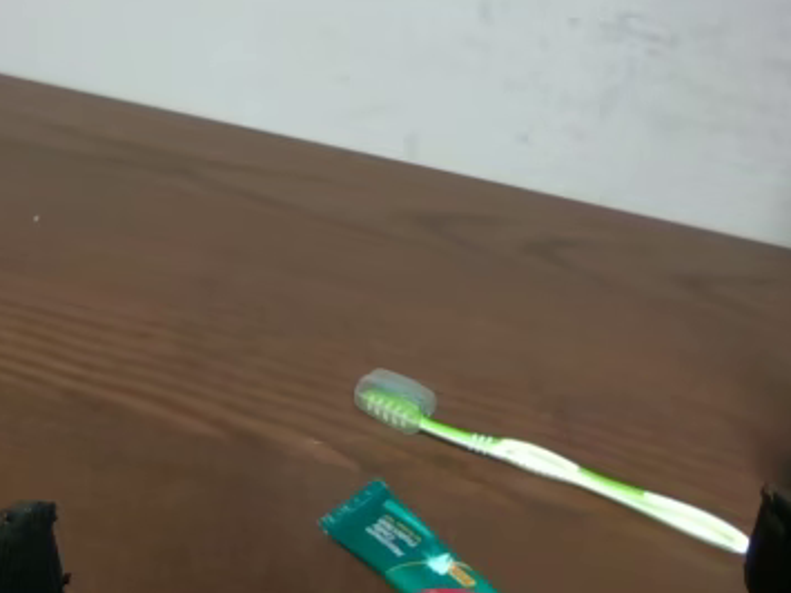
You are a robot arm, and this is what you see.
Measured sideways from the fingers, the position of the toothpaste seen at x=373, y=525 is 6 mm to the left.
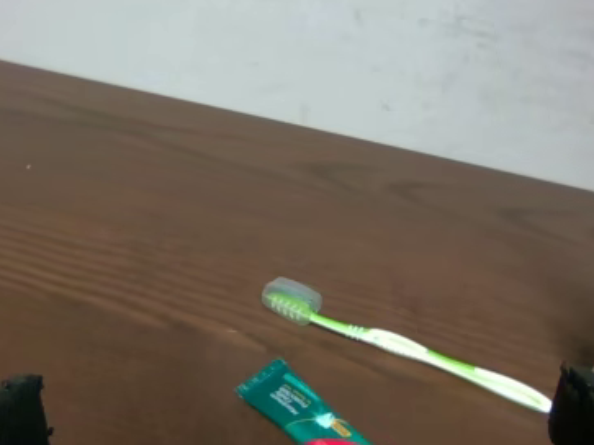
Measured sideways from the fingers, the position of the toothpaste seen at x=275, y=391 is 6 mm to the left.
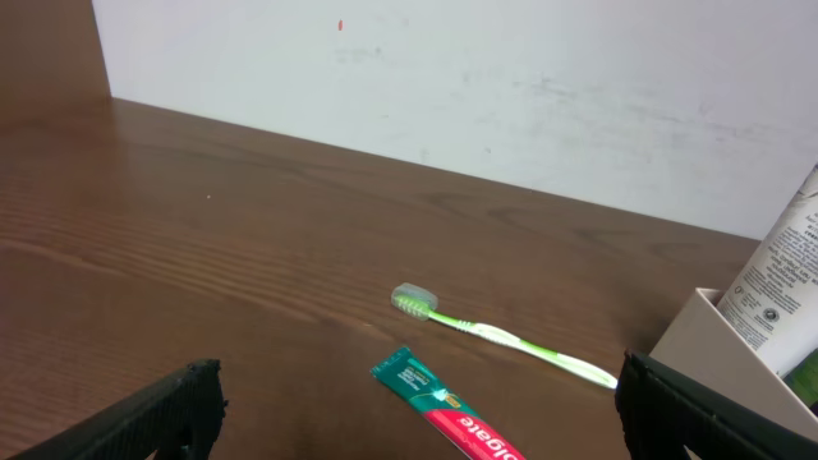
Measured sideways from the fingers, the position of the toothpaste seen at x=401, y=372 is 6 mm to the left.
